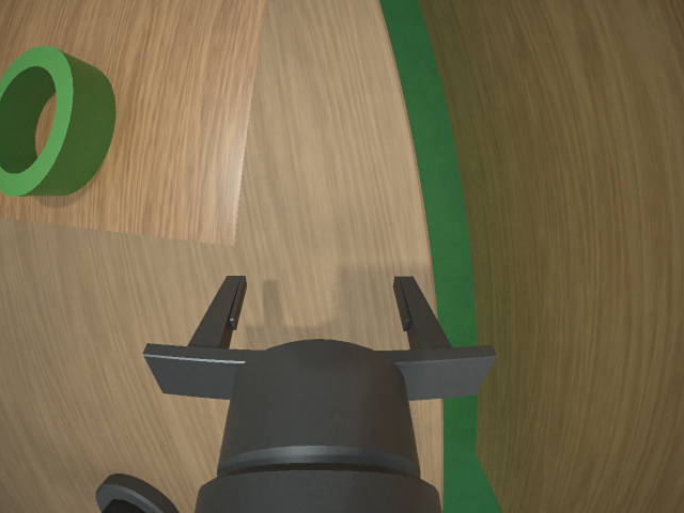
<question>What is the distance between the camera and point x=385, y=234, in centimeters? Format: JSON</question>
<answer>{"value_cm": 21.4}</answer>
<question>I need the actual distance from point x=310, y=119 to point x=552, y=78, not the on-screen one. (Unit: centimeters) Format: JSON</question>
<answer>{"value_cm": 39.3}</answer>
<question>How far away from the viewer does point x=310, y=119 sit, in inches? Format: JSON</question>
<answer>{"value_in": 8.1}</answer>
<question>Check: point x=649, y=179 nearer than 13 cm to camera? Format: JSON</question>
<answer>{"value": false}</answer>
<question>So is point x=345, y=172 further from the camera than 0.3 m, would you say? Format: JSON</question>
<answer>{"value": false}</answer>
